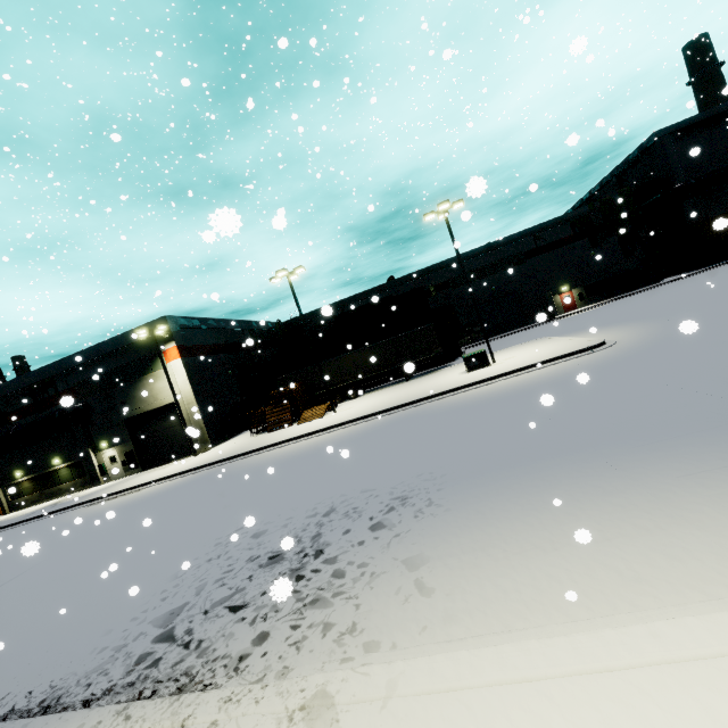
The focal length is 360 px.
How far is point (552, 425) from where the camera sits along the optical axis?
935cm

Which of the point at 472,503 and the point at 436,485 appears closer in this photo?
the point at 472,503

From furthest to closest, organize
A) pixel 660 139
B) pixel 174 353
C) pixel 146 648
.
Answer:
pixel 660 139 > pixel 174 353 > pixel 146 648

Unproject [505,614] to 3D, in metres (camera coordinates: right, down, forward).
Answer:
(1.59, 2.81, 4.08)

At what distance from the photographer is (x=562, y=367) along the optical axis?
1570cm

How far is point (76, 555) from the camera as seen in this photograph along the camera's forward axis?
12.5 meters

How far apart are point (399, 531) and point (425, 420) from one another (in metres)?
8.27

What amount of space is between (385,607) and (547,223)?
155 ft

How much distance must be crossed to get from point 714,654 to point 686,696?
45cm

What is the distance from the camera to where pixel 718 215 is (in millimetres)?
39594

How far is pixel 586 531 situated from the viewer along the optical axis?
251 centimetres

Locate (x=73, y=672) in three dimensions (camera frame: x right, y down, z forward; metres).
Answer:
(-4.64, 4.93, 5.81)

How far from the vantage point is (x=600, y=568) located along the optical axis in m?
4.29

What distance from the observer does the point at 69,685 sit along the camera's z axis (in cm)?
551

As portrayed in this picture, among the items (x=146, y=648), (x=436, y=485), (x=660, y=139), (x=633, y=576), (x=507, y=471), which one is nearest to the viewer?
(x=633, y=576)

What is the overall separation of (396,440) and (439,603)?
28.0ft

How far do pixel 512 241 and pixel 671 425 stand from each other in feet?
134

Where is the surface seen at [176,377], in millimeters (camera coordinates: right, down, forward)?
(-14554, 1017, 28312)

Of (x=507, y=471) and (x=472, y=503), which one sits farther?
(x=507, y=471)

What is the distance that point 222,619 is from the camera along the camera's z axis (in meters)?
5.86

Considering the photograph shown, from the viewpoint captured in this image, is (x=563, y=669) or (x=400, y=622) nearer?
(x=563, y=669)

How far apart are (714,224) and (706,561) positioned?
13.5ft

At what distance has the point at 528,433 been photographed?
30.7 feet
